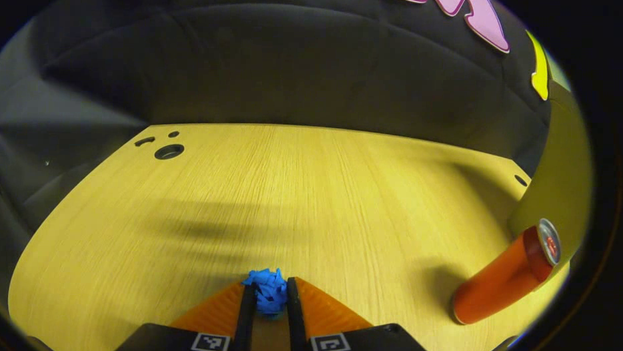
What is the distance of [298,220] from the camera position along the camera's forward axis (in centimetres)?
21.1

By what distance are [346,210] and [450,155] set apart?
0.36 m

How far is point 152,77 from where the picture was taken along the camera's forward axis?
26.2 cm

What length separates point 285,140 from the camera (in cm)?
35.2

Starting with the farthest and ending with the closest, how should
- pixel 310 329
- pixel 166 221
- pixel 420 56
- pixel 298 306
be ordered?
pixel 420 56 > pixel 166 221 > pixel 298 306 > pixel 310 329

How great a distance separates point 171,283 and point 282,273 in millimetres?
96

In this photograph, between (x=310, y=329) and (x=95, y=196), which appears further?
(x=95, y=196)

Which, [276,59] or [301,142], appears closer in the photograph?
[276,59]

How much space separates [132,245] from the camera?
0.14 m

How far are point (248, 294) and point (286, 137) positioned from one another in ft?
1.00

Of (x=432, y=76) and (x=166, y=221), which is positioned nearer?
(x=166, y=221)

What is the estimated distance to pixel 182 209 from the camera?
0.646 ft

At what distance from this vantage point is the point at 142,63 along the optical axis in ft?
0.77

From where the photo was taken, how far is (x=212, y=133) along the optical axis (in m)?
0.35

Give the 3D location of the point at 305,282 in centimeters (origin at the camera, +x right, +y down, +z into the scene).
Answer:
(-0.1, 8.2, 12.9)

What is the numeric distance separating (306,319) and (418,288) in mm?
136

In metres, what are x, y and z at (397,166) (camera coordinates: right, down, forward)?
(0.143, -0.018, 0.333)

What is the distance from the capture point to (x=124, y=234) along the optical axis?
148 millimetres

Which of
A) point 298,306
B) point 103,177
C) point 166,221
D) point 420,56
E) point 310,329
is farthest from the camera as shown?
point 420,56

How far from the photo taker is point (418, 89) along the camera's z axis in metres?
0.33

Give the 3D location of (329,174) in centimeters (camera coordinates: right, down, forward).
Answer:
(2.5, -0.2, 28.7)

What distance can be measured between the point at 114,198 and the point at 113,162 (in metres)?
0.13

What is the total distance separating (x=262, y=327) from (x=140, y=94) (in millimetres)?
450
